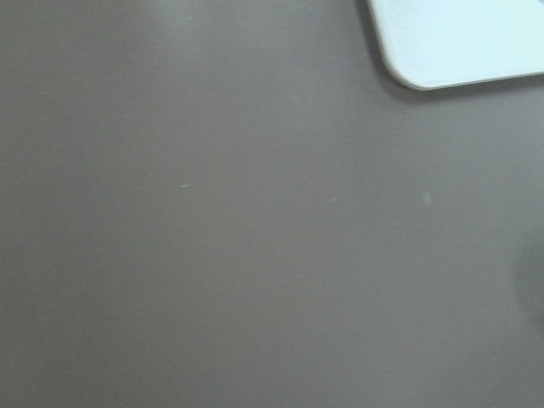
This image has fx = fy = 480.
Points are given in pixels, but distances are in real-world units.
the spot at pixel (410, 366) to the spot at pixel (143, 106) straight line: 26.6 cm
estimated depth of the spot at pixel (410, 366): 34.7 cm
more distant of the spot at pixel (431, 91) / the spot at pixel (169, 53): the spot at pixel (431, 91)
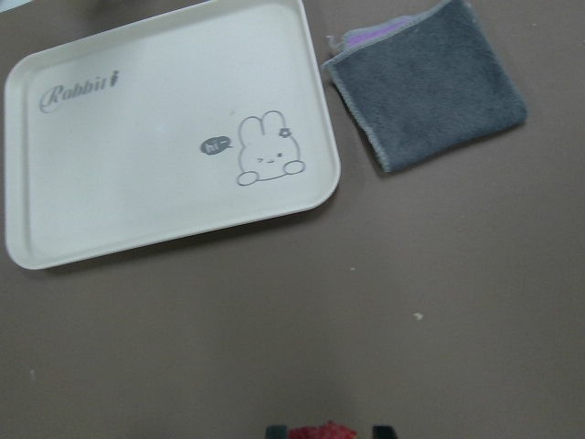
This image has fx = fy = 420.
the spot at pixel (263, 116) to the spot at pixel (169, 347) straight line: 21.0 cm
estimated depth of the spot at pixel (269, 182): 35.8 cm
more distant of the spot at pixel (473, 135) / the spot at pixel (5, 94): the spot at pixel (5, 94)
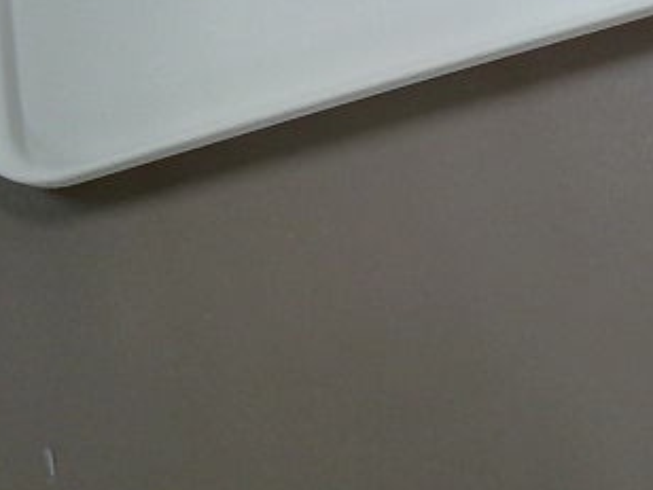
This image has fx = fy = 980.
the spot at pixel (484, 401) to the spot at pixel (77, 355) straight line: 13.3 cm
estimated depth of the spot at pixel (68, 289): 33.4 cm
